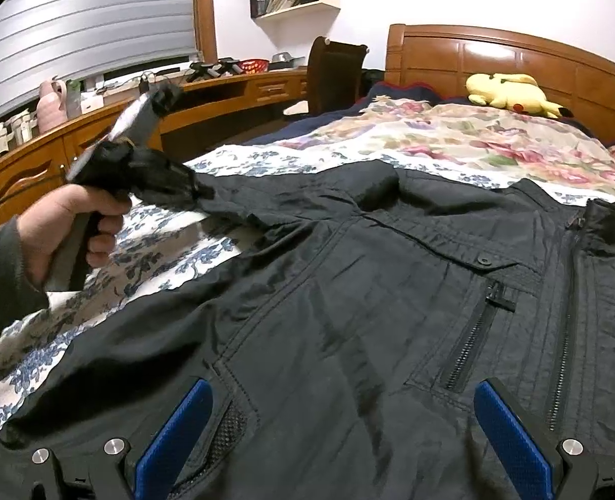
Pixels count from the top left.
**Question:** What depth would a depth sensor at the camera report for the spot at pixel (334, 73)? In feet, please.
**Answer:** 3.9

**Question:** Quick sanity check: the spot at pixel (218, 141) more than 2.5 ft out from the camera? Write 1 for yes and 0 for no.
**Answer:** 1

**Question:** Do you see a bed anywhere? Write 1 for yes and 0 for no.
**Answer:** 1

